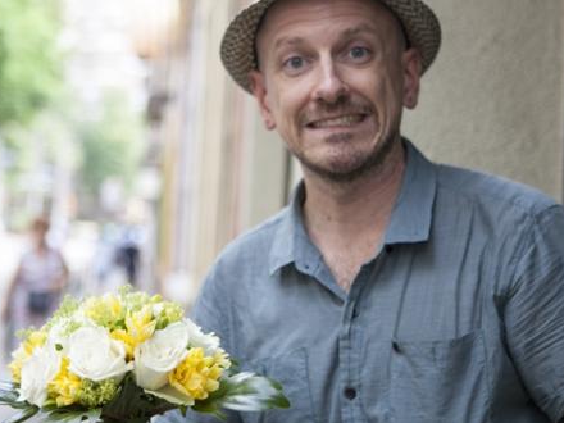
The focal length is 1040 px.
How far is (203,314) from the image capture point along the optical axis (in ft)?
8.40

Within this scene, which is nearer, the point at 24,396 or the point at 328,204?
the point at 24,396

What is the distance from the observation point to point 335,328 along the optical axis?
228cm

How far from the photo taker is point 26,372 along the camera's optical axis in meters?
1.90

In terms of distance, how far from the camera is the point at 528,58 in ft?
10.9

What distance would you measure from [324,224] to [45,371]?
0.84 meters

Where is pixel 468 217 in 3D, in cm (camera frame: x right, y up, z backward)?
(41, -1, -227)

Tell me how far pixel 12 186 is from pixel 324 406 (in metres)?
76.7

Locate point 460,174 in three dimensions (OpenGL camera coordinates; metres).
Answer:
(0.41, 0.08, -2.39)

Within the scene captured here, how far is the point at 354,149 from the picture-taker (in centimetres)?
236

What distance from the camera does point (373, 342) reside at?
2.22 metres

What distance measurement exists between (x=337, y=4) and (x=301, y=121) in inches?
11.1

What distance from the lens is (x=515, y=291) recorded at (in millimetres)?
2107

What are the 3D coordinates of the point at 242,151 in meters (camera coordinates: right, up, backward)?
(-0.28, 0.42, -7.32)

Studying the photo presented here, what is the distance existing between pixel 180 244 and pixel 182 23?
20.0 feet

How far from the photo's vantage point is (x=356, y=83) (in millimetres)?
2387

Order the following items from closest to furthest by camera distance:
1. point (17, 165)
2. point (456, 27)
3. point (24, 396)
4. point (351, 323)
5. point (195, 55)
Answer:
point (24, 396) → point (351, 323) → point (456, 27) → point (195, 55) → point (17, 165)

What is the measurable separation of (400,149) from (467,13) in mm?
980

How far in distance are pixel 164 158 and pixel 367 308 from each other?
28.1 metres

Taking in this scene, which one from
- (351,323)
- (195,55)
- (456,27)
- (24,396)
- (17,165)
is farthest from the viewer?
(17,165)

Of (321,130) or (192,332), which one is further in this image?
(321,130)

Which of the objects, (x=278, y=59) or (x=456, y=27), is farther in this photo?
(x=456, y=27)

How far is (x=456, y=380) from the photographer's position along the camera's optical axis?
214 cm
